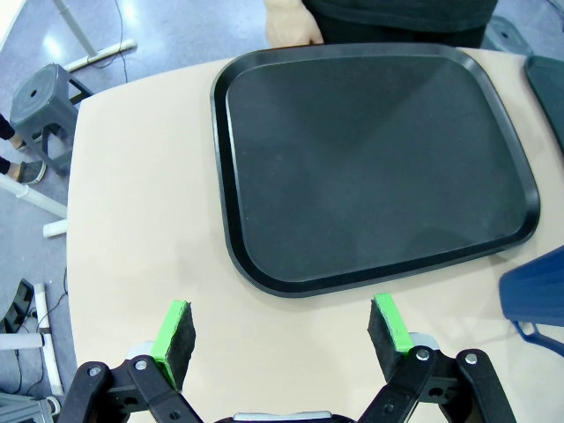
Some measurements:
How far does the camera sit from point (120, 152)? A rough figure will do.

0.30 metres

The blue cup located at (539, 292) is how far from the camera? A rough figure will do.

0.20 metres

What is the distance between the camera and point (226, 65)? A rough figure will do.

0.32 metres

